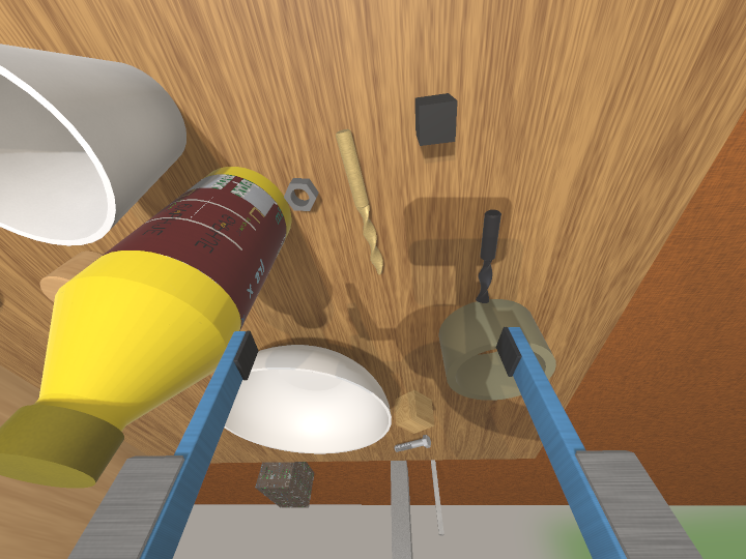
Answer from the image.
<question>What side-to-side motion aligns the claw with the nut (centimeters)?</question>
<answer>5.5 centimetres to the left.</answer>
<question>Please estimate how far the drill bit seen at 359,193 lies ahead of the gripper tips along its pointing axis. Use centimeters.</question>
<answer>11.0 centimetres.</answer>
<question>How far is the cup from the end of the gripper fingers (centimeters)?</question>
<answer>19.6 centimetres.</answer>
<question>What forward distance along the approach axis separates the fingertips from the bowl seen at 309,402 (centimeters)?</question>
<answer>11.9 centimetres.</answer>
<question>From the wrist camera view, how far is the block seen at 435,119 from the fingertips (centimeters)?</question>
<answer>11.5 centimetres.</answer>
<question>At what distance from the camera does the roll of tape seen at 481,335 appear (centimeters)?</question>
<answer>23.8 centimetres.</answer>
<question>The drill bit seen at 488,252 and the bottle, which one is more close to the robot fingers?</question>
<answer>The bottle.</answer>
